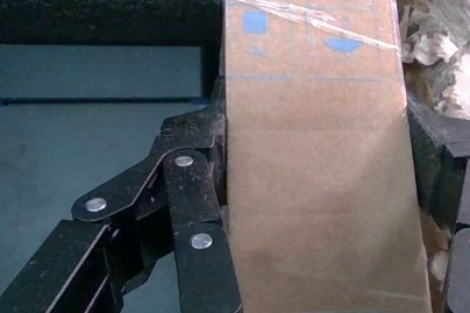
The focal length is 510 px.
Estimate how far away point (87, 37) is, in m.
0.34
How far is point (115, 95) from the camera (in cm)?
35.5
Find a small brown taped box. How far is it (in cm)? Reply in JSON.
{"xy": [326, 247], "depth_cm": 13.2}
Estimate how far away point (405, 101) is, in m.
0.15
